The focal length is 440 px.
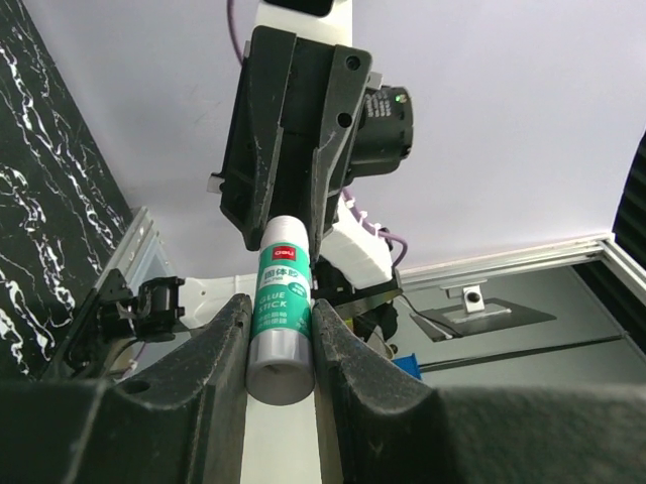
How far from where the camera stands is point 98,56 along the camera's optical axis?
0.686 metres

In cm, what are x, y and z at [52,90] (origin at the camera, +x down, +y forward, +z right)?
(-23.7, 64.4, -42.1)

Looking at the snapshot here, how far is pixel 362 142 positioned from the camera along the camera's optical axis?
1.098 ft

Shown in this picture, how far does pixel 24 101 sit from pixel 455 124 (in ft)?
2.225

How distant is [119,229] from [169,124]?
0.688 ft

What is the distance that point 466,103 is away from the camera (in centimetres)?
75.7

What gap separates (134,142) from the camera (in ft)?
2.544

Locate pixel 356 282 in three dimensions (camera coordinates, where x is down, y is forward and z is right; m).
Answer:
(0.050, 0.541, 0.040)

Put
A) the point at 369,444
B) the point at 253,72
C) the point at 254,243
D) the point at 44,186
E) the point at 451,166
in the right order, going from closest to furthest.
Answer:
the point at 369,444
the point at 254,243
the point at 253,72
the point at 44,186
the point at 451,166

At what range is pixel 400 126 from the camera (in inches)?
13.10

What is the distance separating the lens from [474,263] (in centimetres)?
96.6

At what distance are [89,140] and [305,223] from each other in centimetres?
67.1

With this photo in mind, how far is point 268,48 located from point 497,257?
853 mm

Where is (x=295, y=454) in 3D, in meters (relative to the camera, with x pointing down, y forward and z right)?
(1.258, 2.555, -0.167)

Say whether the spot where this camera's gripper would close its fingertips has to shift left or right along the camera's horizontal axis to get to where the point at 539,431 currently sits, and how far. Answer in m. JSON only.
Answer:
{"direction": "right", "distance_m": 0.031}

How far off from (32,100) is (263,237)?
0.606 metres

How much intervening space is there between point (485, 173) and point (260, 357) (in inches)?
31.97

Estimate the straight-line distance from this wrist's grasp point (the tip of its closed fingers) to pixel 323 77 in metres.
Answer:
0.144

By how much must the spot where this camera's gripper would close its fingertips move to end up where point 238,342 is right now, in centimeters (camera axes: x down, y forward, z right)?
(0.5, -4.4, -0.6)

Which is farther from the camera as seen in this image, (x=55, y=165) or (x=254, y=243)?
(x=55, y=165)

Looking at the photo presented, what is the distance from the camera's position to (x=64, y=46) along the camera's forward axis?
0.667m

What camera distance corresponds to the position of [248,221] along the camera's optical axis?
19.3 centimetres

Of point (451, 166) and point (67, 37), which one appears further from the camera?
point (451, 166)

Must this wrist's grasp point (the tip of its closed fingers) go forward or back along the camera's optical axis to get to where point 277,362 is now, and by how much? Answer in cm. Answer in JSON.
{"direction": "back", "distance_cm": 3.3}

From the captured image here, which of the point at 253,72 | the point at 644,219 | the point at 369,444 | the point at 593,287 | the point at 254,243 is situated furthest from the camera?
the point at 593,287

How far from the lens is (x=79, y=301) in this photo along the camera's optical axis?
2.001 ft

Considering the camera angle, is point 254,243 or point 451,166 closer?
point 254,243
